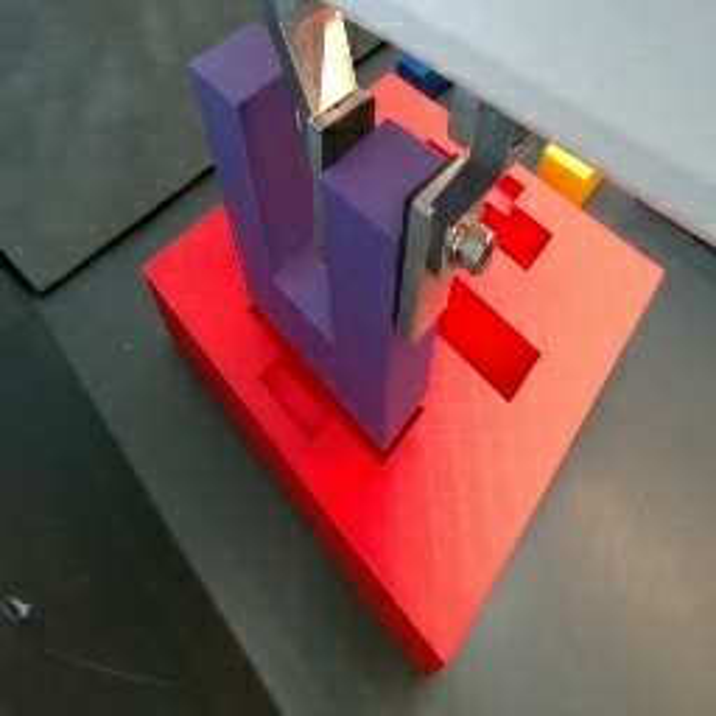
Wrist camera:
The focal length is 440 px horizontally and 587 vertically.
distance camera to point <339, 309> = 6.2 in
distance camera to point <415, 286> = 4.7 in
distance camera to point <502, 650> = 9.0 in
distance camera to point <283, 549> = 9.7 in
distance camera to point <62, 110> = 12.3 in
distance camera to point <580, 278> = 10.5 in
